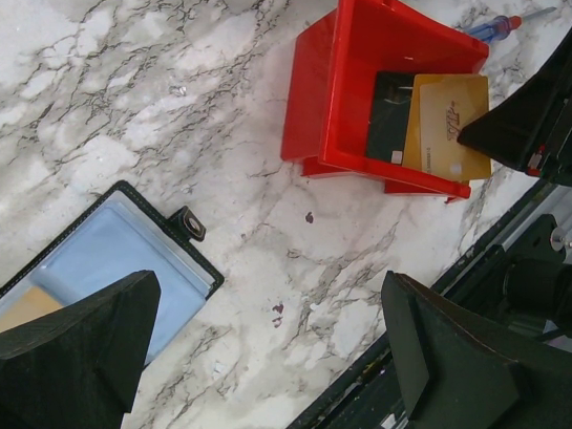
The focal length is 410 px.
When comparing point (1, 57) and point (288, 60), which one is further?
point (288, 60)

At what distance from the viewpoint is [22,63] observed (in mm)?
249

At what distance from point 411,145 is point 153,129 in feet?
0.682

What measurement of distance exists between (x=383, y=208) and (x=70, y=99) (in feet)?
0.873

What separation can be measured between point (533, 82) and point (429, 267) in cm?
20.3

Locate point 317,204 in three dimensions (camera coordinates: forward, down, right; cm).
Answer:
(34.9, -0.9, 2.7)

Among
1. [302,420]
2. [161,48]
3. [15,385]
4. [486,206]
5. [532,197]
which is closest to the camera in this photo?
[15,385]

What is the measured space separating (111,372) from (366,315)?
30.2 cm

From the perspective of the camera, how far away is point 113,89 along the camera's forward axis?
27.3 centimetres

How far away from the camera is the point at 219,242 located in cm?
31.1

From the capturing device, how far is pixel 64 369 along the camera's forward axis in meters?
0.086

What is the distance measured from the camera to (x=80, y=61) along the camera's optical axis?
0.264m

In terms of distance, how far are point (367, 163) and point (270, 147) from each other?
8.8 centimetres

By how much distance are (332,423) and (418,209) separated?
21.8 cm

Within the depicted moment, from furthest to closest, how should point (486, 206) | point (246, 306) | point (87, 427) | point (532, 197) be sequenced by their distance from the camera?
point (532, 197), point (486, 206), point (246, 306), point (87, 427)

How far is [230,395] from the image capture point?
1.047 ft

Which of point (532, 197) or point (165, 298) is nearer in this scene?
point (165, 298)

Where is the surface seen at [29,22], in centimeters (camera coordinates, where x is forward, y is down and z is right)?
(25.1, -11.6, -15.4)

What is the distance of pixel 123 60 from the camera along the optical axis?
0.275 metres

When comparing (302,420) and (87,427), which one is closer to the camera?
(87,427)

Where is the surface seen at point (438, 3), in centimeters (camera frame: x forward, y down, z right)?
(40.5, -20.5, 14.8)

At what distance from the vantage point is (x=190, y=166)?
29.9cm

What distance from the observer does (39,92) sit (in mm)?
254
